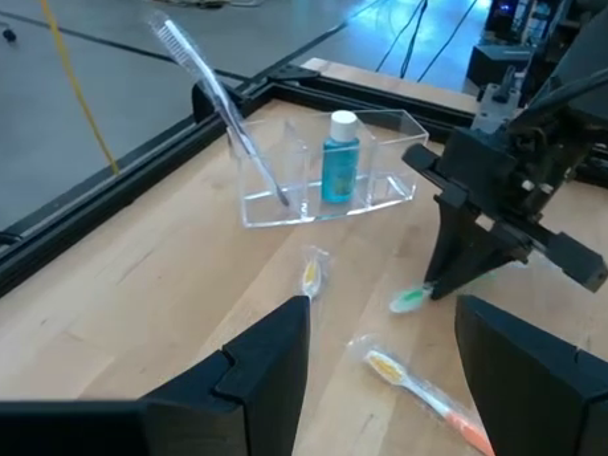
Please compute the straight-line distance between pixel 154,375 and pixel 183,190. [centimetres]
21.0 cm.
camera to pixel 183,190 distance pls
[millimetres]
452 mm.
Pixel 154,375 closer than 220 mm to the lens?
Nope.
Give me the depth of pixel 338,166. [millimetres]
400 mm.
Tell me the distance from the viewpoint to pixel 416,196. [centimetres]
45.9 cm.
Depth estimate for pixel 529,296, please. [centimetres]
35.3 cm.
